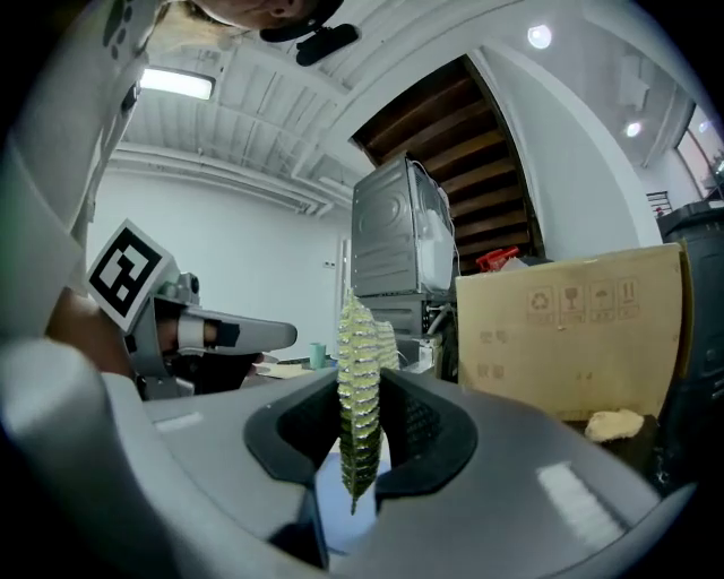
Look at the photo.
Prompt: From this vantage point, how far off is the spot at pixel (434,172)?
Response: 142.0cm

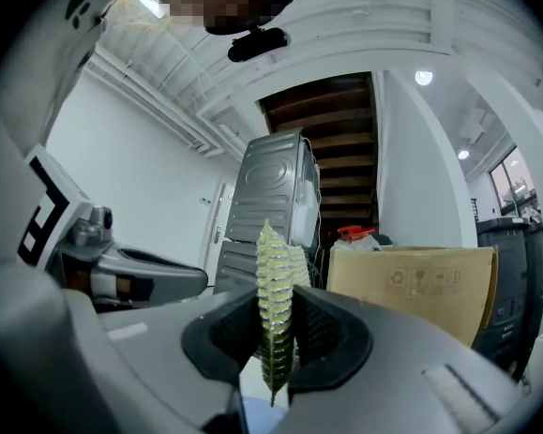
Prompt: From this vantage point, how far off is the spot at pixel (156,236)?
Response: 164.7cm

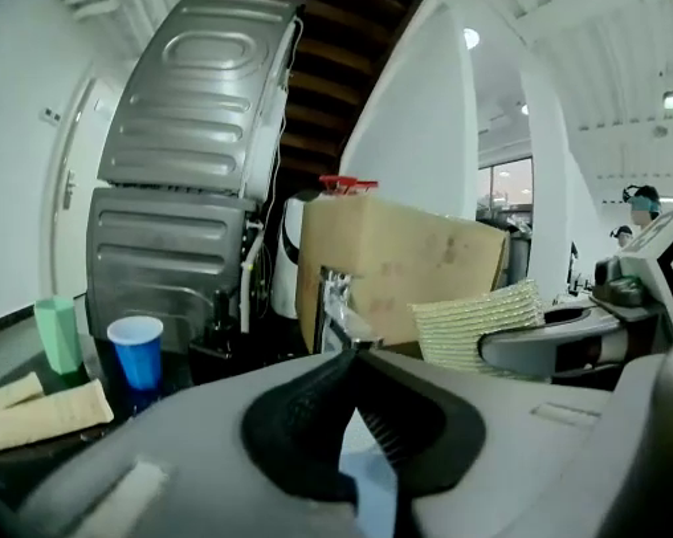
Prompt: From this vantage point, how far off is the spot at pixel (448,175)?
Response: 77.0cm

